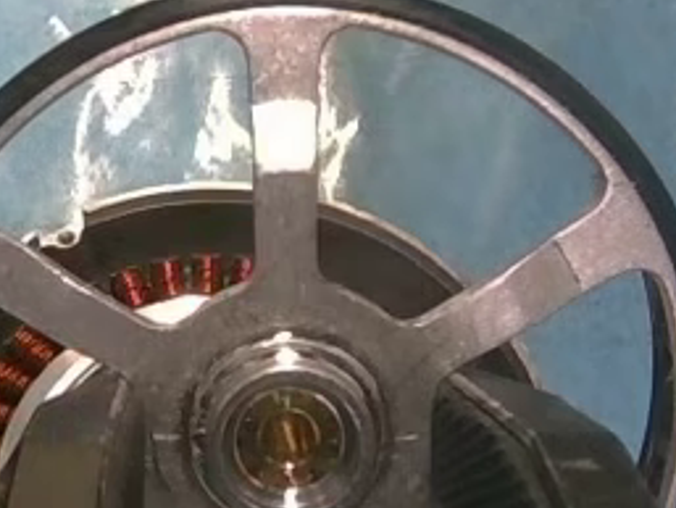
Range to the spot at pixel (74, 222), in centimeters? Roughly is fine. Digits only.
16

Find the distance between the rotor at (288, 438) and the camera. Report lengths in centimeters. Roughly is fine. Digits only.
10

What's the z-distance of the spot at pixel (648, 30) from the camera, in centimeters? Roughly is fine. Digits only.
24

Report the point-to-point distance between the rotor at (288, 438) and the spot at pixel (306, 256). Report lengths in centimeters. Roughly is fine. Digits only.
2

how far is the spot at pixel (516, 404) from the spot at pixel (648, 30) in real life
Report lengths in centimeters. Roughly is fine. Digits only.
17

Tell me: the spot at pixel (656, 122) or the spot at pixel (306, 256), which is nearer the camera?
spot at pixel (306, 256)

